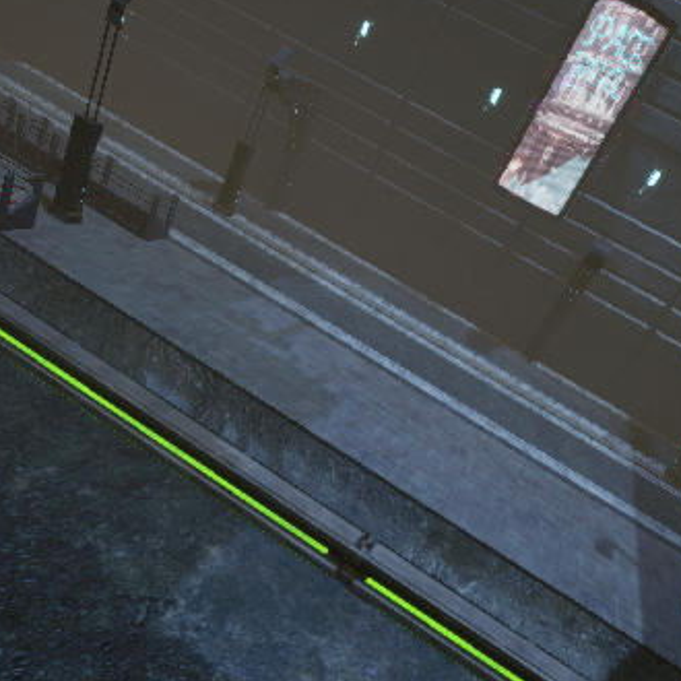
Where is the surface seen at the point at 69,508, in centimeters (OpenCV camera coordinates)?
(-418, 263, 991)

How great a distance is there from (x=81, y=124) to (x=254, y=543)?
11.0m

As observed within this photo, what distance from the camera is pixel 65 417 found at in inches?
468

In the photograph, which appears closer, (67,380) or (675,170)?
(67,380)

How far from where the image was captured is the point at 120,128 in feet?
94.5

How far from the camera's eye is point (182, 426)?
11.9m

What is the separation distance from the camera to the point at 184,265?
59.5 feet

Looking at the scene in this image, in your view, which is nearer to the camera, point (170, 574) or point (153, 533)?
point (170, 574)

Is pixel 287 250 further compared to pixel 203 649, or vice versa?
pixel 287 250

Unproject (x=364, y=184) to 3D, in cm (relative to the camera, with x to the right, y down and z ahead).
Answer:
(92, -586, 2695)

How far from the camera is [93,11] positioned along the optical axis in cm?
2992

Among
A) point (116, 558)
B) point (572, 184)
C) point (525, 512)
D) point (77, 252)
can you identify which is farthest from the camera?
point (572, 184)

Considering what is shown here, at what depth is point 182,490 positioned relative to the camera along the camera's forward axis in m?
11.4

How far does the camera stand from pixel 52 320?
14129mm

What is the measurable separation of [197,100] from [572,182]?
15.5 m

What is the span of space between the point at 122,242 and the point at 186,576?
10.5 metres

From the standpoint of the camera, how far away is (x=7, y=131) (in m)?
19.5

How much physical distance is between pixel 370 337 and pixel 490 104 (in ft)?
35.2

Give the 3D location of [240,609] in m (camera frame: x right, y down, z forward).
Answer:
(-1.52, 4.09, 9.50)

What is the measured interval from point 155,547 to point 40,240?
8727mm

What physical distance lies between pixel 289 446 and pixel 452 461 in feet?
12.9

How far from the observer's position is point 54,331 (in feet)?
42.5

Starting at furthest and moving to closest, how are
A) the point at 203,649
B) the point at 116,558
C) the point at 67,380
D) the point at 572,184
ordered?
the point at 572,184, the point at 67,380, the point at 116,558, the point at 203,649
